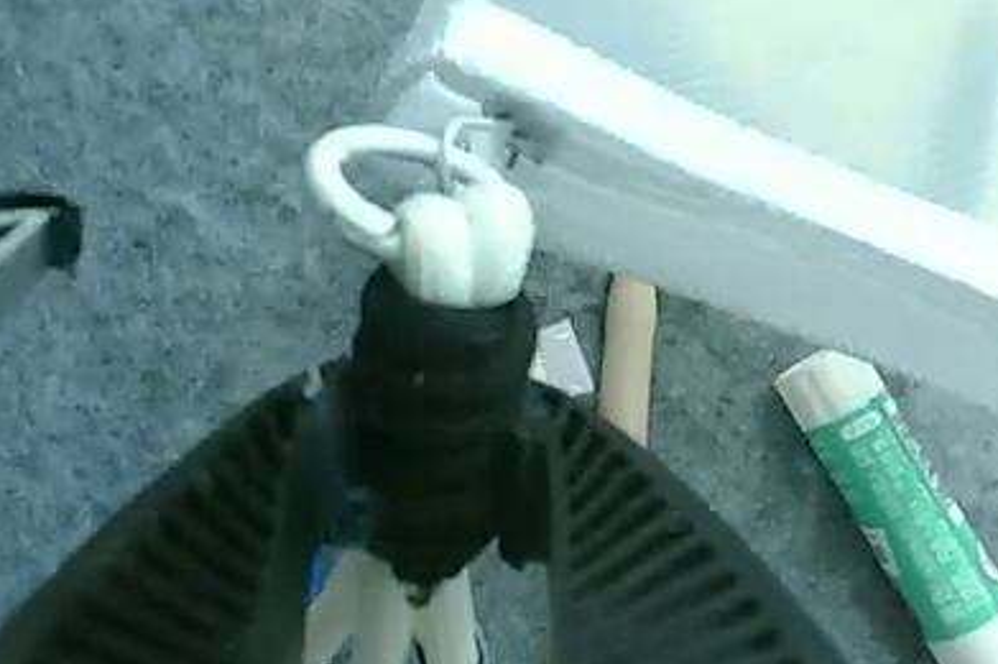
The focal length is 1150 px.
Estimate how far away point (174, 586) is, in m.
0.09
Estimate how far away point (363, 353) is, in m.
0.11
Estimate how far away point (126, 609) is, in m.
0.09
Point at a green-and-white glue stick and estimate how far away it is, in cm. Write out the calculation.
Pixel: (917, 537)
Edges: (883, 569), (966, 518)
Span in the image = √((966 − 883)² + (569 − 518)²) = 97 px
Real span ≈ 1.9 cm
Depth = focal length × real span ÷ span in the image = 1150 × 1.9 ÷ 97 = 22.5 cm
